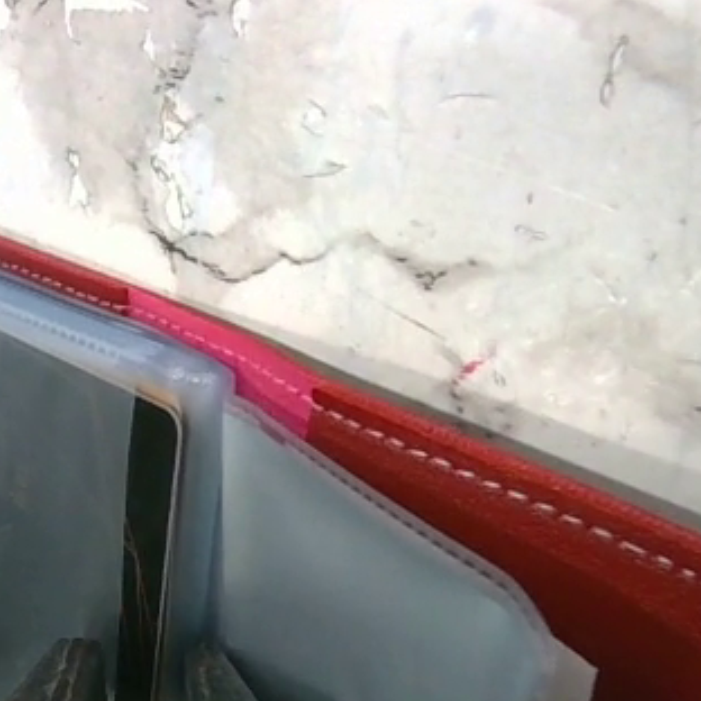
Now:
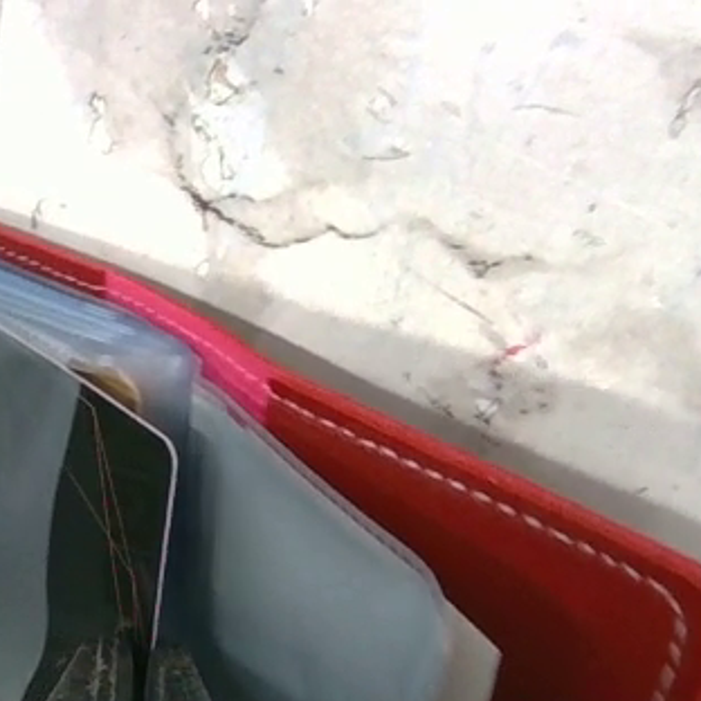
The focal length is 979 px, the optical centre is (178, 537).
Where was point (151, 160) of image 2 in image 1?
[121, 208]
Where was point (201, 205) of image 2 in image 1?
[167, 247]
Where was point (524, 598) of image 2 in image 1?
moved
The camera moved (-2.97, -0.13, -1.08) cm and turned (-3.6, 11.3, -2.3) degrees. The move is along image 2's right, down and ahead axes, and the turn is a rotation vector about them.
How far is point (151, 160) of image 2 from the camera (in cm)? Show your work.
In image 1: (121, 208)
Lens distortion: small
Without the rotation = (121, 208) rotated by (3.6, -11.3, 2.3) degrees = (-66, 120)
Parallax in x = -66 - 151 = -217 px
Pixels from centre = -66 - 178 = -244 px
Depth = (focal length * move right - pixels from centre * move ahead) / parallax = (979 * (-2.97) - (-244) * (-1.08)) / (-217) = (-2907.63 - 263.52) / (-217) = -3171.15 / (-217) = 14.6 cm
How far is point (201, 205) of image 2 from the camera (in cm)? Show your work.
In image 1: (167, 247)
Lens distortion: small
Without the rotation = (167, 247) rotated by (3.6, -11.3, 2.3) degrees = (-18, 167)
Parallax in x = -18 - 201 = -219 px
Pixels from centre = -18 - 178 = -196 px
Depth = (focal length * move right - pixels from centre * move ahead) / parallax = (979 * (-2.97) - (-196) * (-1.08)) / (-219) = (-2907.63 - 211.68) / (-219) = -3119.31 / (-219) = 14.2 cm
